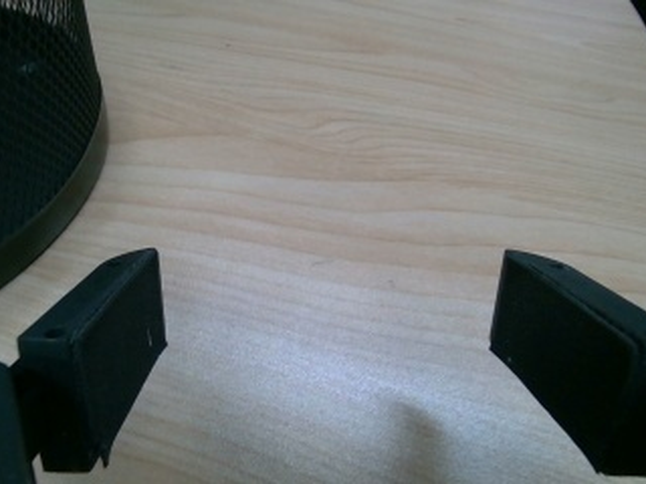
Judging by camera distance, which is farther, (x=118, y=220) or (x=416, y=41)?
(x=416, y=41)

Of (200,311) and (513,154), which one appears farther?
(513,154)

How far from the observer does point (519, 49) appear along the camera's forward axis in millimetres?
260

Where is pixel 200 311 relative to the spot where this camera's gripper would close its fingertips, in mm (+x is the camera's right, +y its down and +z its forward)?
(-36, 14, 15)

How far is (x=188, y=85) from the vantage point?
0.653ft

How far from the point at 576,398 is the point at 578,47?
26.2 centimetres

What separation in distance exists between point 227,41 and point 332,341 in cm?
17.7

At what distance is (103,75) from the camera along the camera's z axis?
197mm

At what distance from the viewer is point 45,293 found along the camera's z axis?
0.124 meters

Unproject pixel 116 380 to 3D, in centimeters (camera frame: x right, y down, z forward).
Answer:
(-3.5, 2.3, 7.1)

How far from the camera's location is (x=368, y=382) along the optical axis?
0.122 meters

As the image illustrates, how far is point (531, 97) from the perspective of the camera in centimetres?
22.7

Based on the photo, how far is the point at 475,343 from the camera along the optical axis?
0.134 meters

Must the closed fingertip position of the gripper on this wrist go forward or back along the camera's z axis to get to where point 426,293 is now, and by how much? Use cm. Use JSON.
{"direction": "forward", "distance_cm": 3.0}

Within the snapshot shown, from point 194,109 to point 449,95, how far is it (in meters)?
0.122

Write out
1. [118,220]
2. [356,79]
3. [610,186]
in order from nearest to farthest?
[118,220]
[610,186]
[356,79]

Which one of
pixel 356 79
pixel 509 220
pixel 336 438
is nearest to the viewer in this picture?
pixel 336 438

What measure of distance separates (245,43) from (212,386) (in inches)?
7.27

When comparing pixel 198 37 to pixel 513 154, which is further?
pixel 198 37

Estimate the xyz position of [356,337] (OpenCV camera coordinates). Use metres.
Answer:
(0.009, 0.028, 0.129)

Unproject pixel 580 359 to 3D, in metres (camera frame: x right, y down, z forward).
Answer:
(0.042, 0.019, 0.075)

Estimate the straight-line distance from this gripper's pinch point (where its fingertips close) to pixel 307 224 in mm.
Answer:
44

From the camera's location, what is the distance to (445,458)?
0.112 metres

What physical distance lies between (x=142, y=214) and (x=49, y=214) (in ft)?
0.096

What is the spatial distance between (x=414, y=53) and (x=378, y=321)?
17.1cm

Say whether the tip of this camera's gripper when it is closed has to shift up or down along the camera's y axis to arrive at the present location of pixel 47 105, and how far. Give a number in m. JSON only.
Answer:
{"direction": "up", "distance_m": 0.045}

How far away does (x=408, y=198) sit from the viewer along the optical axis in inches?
6.65
